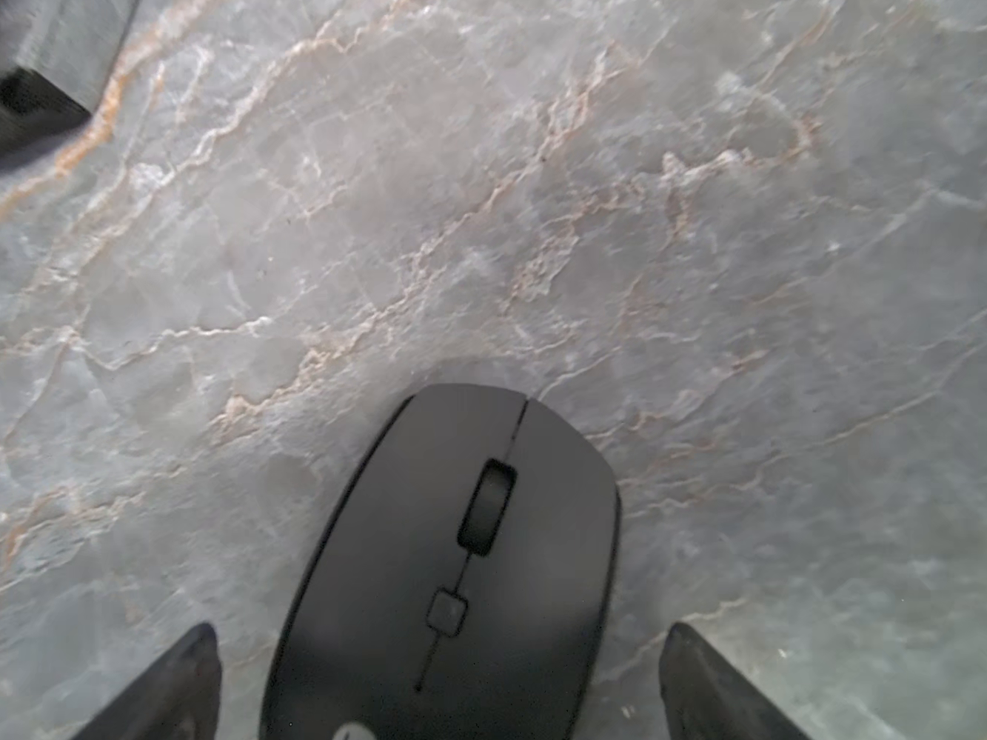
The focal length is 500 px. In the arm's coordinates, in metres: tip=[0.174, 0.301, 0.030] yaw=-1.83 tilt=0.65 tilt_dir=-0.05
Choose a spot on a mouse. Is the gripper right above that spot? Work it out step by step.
Mouse: at (445, 615)
Spot straight below the gripper: (435, 660)
Gap right in the image ≈ 0.003 m
Gap up in the image ≈ 0.008 m
Image right, in the arm's axes = (cos(yaw), sin(yaw)) = (cos(-1.83), sin(-1.83)) = (-0.256, -0.967)
Image up, in the arm's axes = (-sin(yaw), cos(yaw)) = (0.967, -0.256)
Move = gap right × image right + gap up × image up = 0.003 × (-0.256, -0.967) + 0.008 × (0.967, -0.256) = (0.007, -0.005) m
New position = tip + move = (0.174, 0.301) + (0.007, -0.005) = (0.181, 0.296) m
Length of the move = √(0.007² + (-0.005)²) = 0.009 m
Lined up (within 0.02 m)? 0.009 < 0.02, so yes
